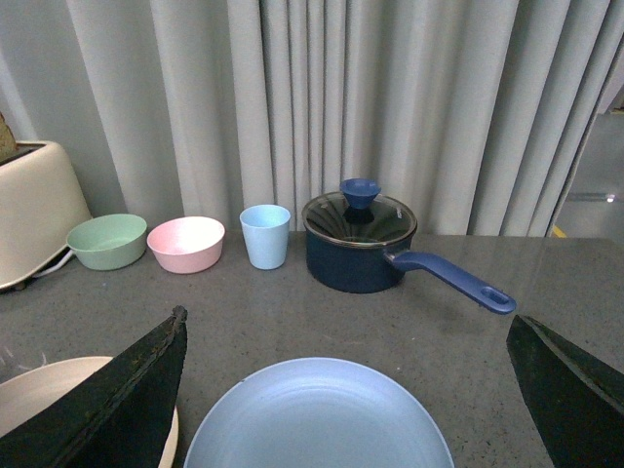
Q1. How far off is the spot at pixel <188, 300> from whoever took this picture?
A1. about 54.2 centimetres

Q2. The spot at pixel <507, 81> is how far from the camera?
A2. about 58.5 centimetres

Q3. Work out whether the spot at pixel <243, 274> or the spot at pixel <587, 375> is the more distant one.
A3. the spot at pixel <243, 274>

Q4. Quick one: depth of the spot at pixel <465, 120>?
A4. about 60.9 centimetres

Q5. Depth estimate for the spot at pixel <180, 57>, please.
A5. about 55.3 centimetres

Q6. please estimate depth for the spot at pixel <224, 120>
A6. about 63.9 centimetres

